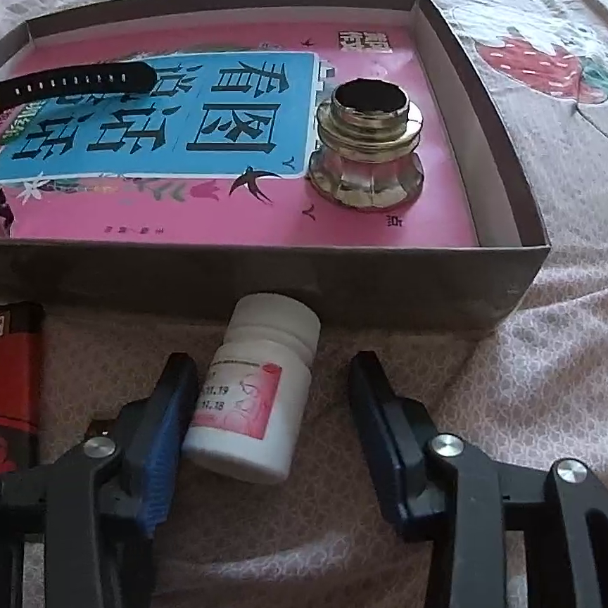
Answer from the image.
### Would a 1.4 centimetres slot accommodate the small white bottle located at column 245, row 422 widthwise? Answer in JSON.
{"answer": false}

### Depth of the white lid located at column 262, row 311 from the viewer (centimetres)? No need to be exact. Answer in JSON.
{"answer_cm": 11}

